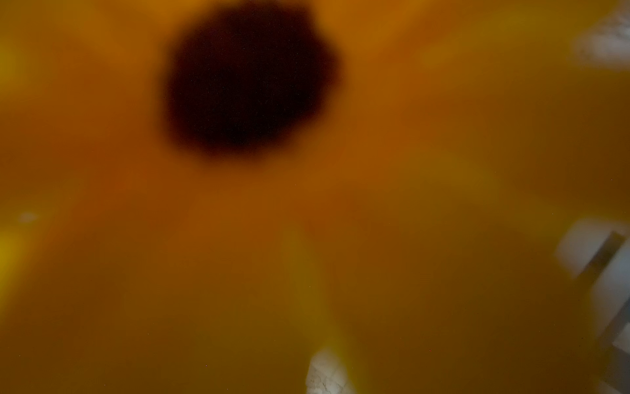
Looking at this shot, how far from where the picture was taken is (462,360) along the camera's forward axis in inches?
2.12

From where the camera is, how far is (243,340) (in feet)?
0.196

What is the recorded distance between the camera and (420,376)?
54mm

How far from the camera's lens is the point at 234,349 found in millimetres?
58

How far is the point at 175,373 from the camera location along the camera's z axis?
0.172ft
